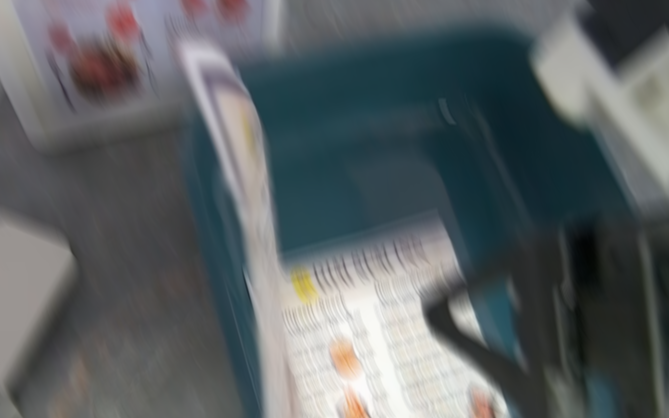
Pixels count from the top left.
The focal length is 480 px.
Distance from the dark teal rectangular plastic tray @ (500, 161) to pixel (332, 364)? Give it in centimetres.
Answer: 19.1 centimetres
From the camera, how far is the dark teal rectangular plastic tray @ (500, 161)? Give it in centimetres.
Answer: 38.1 centimetres
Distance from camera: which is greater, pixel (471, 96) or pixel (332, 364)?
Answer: pixel (471, 96)
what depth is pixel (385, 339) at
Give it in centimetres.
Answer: 31.4 centimetres
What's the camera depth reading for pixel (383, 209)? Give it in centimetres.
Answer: 34.6 centimetres
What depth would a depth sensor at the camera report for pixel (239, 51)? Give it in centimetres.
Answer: 31.3 centimetres
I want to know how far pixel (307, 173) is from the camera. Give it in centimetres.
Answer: 33.9 centimetres
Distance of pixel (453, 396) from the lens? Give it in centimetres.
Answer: 31.3 centimetres
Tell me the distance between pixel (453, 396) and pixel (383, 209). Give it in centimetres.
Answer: 12.3 centimetres
